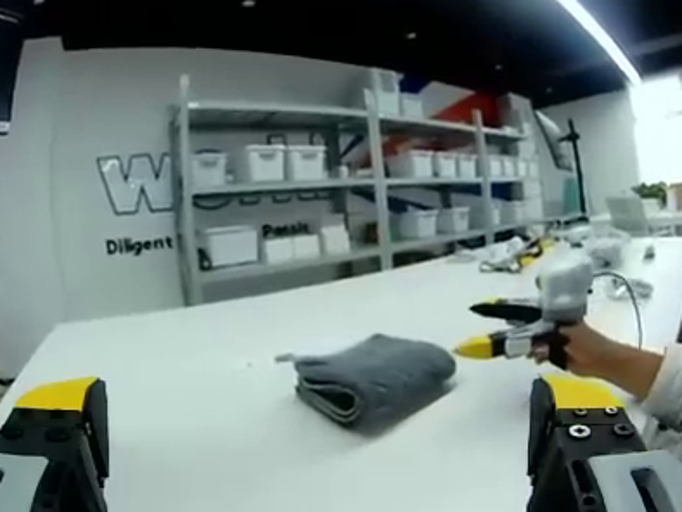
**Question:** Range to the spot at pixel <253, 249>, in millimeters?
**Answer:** 2633 mm

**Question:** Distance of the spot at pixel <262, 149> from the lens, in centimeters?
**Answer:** 229.1 cm

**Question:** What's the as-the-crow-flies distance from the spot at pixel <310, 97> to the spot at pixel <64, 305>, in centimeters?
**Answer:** 279.6 cm

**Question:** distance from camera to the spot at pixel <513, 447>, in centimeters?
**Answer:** 33.2 cm

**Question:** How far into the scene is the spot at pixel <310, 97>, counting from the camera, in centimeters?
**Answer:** 323.4 cm

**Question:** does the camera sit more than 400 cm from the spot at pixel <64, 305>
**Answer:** Nope

